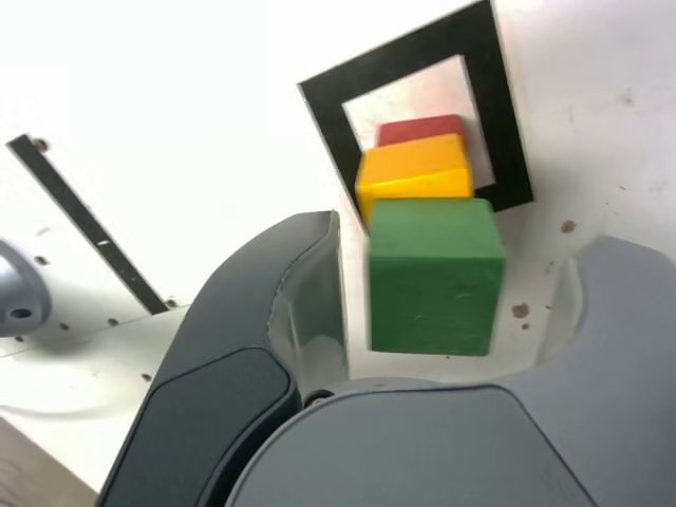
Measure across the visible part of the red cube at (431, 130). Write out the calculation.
Real size: about 4.2 cm
Endpoints: (379, 129), (463, 132)
Size in the image = sqrt((463 - 379)^2 + (132 - 129)^2) = 84 px
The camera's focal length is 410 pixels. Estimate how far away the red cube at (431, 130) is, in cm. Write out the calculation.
Distance = focal length * real size / size in the image = 410 * 4.2 / 84 = 20.5 cm
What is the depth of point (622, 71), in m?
0.189
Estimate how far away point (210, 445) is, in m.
0.060
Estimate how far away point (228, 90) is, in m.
0.220
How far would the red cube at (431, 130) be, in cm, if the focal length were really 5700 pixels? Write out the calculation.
Distance = focal length * real size / size in the image = 5700 * 4.2 / 84 = 285.0 cm
